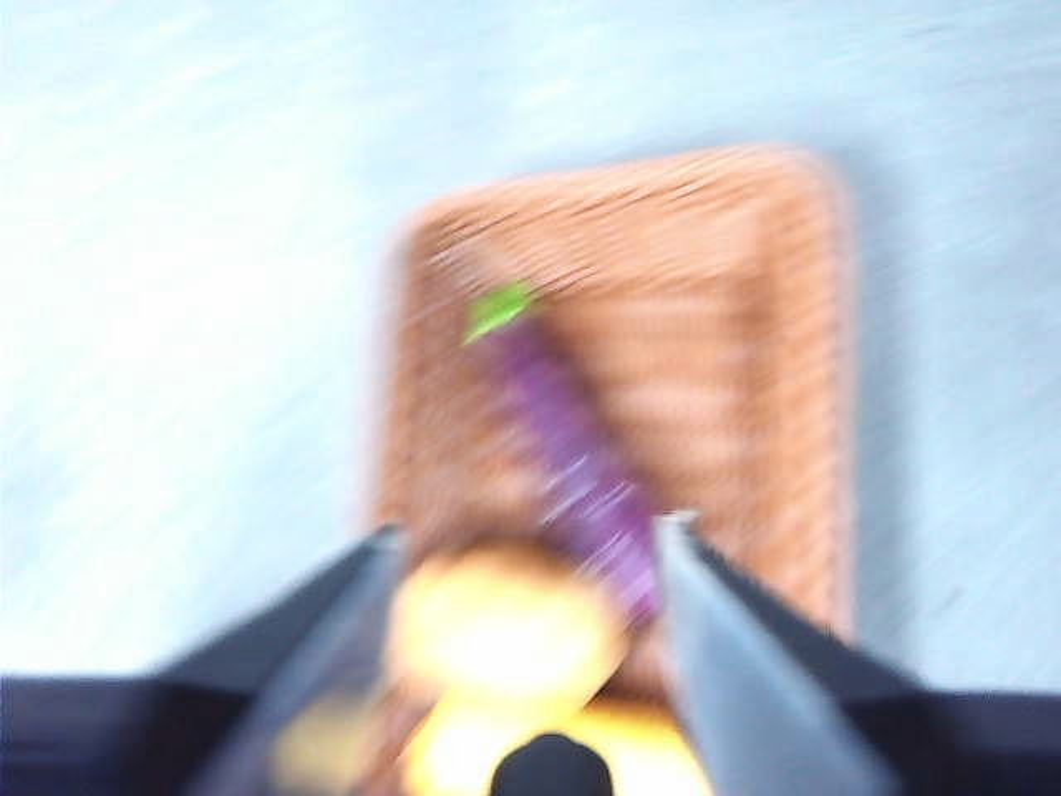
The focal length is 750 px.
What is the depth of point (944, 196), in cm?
30.7
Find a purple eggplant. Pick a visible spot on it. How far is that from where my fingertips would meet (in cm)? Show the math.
Where the fingertips would meet: at (543, 539), depth ≈ 13.4 cm
Purple eggplant: at (599, 509), depth ≈ 28.9 cm
Forward = object depth - fingertip depth = 28.9 - 13.4 = 15.5 cm
Right of the fingertips ≈ 2.2 cm
Down from the fingertips ≈ 1.8 cm
Total distance = sqrt(forward^2 + right^2 + down^2) = sqrt(15.5^2 + 2.2^2 + 1.8^2) = 15.8 cm
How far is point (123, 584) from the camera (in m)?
0.46
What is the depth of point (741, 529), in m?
0.31
